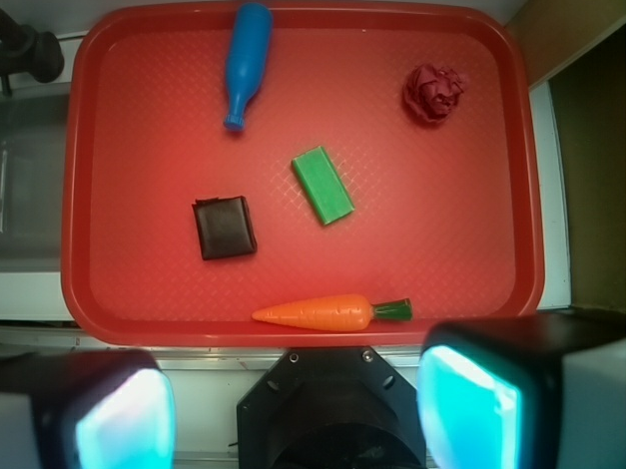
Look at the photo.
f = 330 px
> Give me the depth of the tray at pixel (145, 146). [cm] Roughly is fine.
about 27 cm
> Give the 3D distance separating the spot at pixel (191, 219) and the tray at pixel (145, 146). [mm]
about 76 mm
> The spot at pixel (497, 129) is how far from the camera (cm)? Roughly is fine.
about 30 cm
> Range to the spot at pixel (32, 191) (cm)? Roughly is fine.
about 27 cm
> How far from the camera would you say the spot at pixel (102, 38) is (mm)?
about 271 mm
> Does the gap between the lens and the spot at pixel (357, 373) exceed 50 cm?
no
